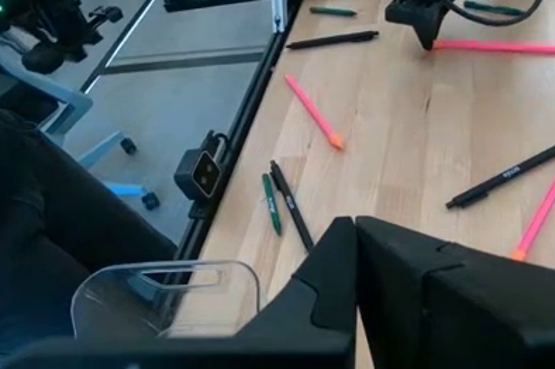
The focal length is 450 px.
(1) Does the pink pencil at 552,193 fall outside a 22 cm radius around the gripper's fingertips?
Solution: yes
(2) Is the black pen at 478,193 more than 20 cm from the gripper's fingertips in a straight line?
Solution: yes
